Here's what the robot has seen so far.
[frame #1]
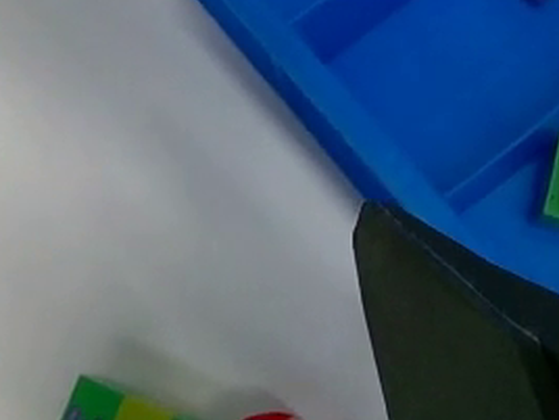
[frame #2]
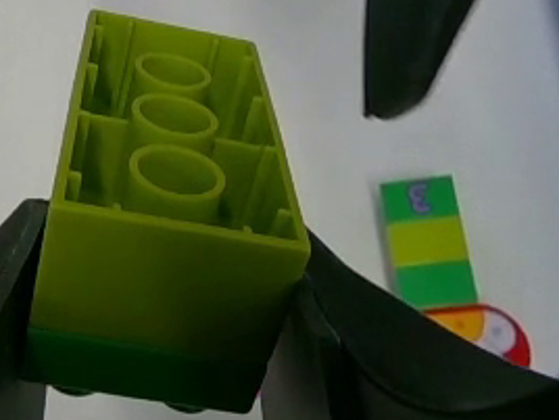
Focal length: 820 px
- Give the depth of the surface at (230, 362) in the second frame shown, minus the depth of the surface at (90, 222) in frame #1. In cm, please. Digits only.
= -23.9
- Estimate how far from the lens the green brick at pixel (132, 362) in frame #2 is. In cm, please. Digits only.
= 10.8
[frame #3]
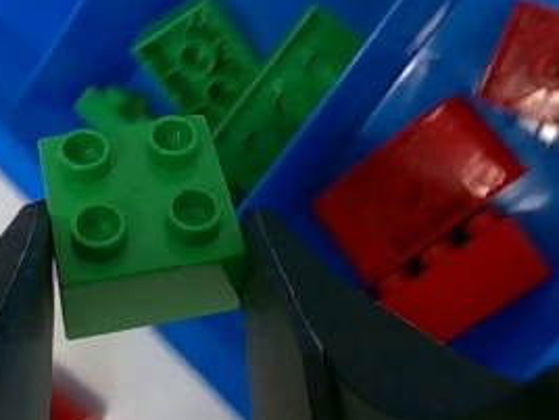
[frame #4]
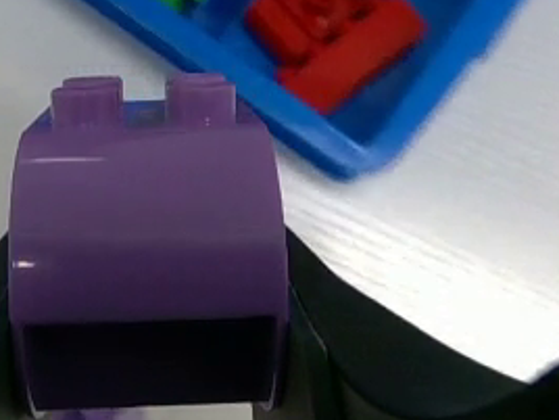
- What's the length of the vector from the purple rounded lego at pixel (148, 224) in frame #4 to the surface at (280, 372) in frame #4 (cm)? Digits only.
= 2.4
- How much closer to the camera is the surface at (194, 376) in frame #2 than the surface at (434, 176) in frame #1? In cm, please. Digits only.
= 22.6
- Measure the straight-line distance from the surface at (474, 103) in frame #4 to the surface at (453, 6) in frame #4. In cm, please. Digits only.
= 4.3
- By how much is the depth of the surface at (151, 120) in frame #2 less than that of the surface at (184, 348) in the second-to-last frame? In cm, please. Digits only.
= 9.9
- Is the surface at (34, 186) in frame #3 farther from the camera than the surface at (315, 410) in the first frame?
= No.
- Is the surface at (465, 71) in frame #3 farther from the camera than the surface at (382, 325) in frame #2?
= Yes.
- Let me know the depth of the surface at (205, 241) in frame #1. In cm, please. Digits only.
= 34.2
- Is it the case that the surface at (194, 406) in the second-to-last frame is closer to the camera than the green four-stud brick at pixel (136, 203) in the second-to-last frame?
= No.
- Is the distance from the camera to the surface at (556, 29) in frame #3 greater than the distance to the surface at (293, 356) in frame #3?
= Yes.
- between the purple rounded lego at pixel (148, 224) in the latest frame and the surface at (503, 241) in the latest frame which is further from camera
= surface at (503, 241) in the latest frame
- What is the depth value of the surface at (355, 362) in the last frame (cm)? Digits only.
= 8.3
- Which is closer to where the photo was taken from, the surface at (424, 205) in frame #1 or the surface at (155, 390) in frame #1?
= surface at (424, 205) in frame #1
